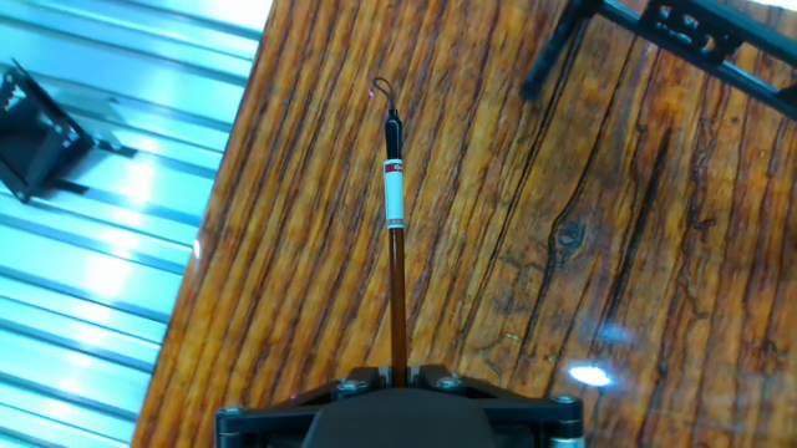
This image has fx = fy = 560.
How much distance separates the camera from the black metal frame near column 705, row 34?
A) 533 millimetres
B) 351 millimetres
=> B)
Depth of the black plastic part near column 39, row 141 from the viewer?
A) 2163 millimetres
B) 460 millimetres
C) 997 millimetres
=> B)
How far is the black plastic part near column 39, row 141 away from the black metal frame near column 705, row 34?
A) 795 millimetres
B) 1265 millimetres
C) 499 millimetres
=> C)
